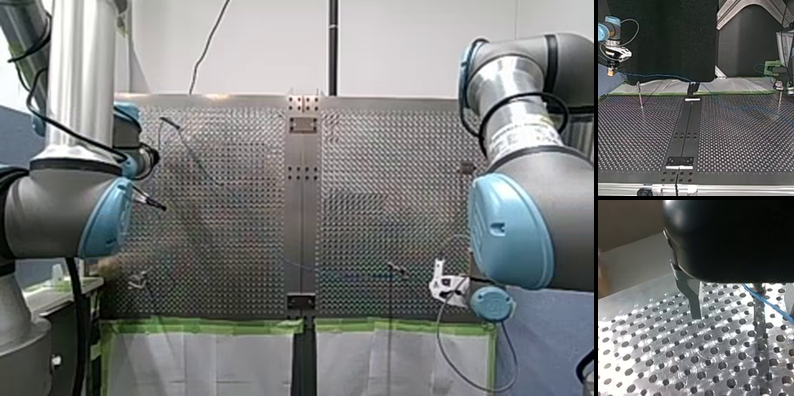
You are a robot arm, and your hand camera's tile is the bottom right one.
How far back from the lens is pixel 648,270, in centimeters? Pixel 648,270 sits about 180.7 centimeters away.
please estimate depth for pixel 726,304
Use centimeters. Maybe 27.6 centimeters.
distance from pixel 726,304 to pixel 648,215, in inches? They're about 83.2 inches apart.
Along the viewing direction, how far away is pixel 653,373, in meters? That's 0.228 meters.
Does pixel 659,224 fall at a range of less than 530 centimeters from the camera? Yep.
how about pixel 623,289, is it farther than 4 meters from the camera Nope.
